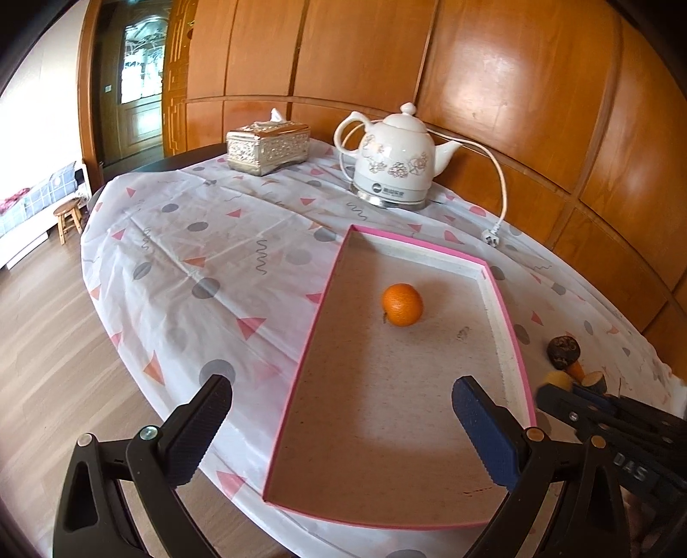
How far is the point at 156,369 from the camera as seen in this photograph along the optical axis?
18.9cm

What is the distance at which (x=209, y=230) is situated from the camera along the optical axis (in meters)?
0.319

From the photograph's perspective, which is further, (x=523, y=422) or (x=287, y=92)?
(x=287, y=92)

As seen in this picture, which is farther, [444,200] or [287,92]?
[287,92]

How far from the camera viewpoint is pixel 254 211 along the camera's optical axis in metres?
0.369

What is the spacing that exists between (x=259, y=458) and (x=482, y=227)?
52.1cm

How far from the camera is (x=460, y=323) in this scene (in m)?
0.256

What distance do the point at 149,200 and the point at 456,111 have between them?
2.063ft

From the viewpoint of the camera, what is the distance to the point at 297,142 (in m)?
0.518

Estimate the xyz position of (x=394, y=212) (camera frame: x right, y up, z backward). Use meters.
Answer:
(0.092, 0.149, -0.428)

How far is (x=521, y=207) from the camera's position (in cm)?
42.6

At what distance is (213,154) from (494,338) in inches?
30.28

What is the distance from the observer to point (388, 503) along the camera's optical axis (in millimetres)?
129

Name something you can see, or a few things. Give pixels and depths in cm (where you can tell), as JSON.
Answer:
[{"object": "fruit", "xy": [557, 379], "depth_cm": 22.2}, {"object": "white kettle", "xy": [397, 161], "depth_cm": 38.6}, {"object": "tray", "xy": [304, 366]}, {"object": "tissue box", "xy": [269, 146], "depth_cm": 45.9}]

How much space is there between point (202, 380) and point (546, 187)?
624 millimetres

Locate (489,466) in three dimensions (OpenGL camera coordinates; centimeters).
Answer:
(5.0, -5.6, -6.5)

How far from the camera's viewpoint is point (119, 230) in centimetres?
29.5

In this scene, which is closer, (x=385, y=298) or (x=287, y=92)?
(x=385, y=298)
